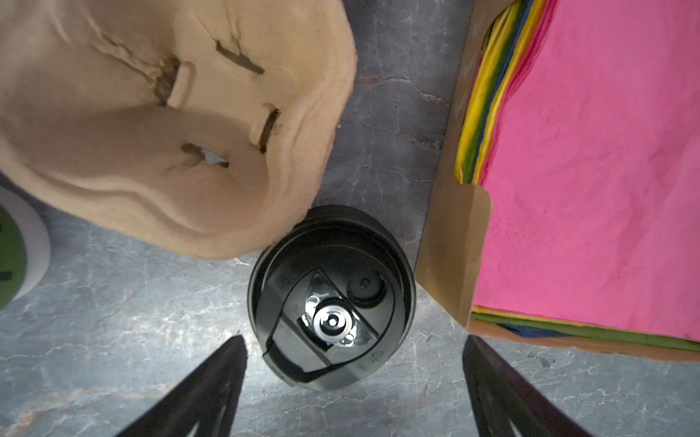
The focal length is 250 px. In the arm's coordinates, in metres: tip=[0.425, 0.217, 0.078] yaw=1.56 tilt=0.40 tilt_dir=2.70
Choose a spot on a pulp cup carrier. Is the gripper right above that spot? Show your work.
Pulp cup carrier: pixel (151, 132)
Spot straight below the gripper: (342, 316)
Offset right in the image ≈ -0.085 m
Offset up in the image ≈ 0.081 m
Image right, in the arm's axes = (cos(yaw), sin(yaw)) = (cos(1.56), sin(1.56)) = (0.011, 1.000)
Image up, in the arm's axes = (-sin(yaw), cos(yaw)) = (-1.000, 0.011)
Move = offset right × image right + offset up × image up = -0.085 × (0.011, 1.000) + 0.081 × (-1.000, 0.011) = (-0.082, -0.084) m
Goal = tip + move = (0.425, 0.217) + (-0.082, -0.084) = (0.343, 0.133) m
Length of the move = √((-0.082)² + (-0.084)²) = 0.117 m
Lined up (within 0.02 m)? 0.117 ≥ 0.02, so no
